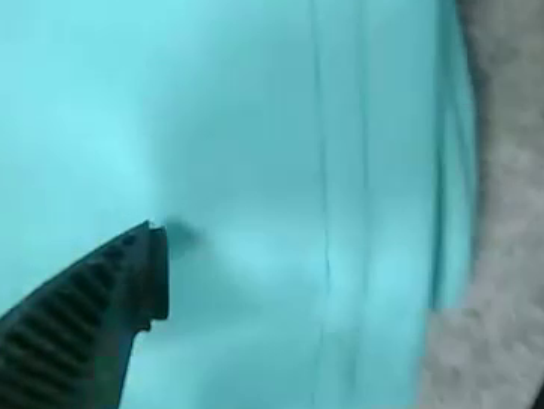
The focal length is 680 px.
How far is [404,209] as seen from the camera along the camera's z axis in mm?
136

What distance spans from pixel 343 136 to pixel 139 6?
0.045 m

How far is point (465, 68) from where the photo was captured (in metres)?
0.129

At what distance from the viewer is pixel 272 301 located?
0.150m

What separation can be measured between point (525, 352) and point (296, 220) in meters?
0.067

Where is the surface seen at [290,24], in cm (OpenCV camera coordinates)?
(0.3, -3.2, 12.1)

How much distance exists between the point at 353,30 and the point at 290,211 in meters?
0.039

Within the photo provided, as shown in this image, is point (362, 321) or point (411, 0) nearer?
point (411, 0)

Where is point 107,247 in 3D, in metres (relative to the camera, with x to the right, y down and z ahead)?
(-0.030, 0.008, 0.123)

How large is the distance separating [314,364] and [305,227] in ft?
0.124

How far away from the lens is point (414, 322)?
0.499ft

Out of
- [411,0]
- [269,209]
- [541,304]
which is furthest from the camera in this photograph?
[541,304]

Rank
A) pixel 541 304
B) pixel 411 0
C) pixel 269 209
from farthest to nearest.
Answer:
pixel 541 304 → pixel 269 209 → pixel 411 0

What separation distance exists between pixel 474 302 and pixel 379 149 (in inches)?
1.97

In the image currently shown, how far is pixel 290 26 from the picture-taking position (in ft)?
0.396

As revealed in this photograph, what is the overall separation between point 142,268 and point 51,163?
33 millimetres

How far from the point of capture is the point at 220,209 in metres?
0.140

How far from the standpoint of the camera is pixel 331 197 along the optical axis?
0.453ft

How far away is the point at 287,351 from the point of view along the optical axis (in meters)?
0.159

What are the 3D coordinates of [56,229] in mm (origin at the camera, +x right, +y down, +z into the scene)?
(-46, 5, 143)

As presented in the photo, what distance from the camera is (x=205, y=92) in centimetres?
12.7

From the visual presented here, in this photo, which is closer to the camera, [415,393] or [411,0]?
[411,0]
